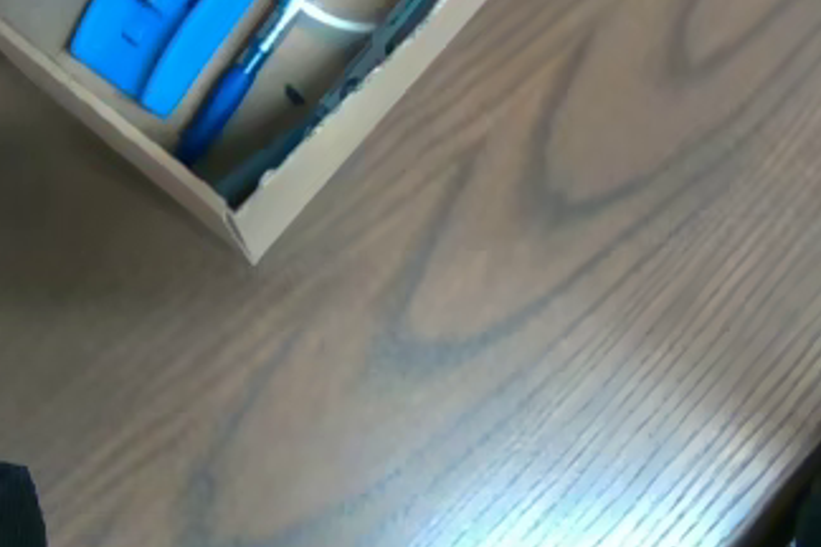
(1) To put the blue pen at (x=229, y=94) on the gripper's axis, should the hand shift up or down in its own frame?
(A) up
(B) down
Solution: (B)
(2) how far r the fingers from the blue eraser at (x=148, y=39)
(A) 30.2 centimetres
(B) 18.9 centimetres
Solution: (A)
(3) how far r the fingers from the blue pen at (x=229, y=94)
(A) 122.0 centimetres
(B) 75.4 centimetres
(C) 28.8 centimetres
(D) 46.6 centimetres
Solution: (C)
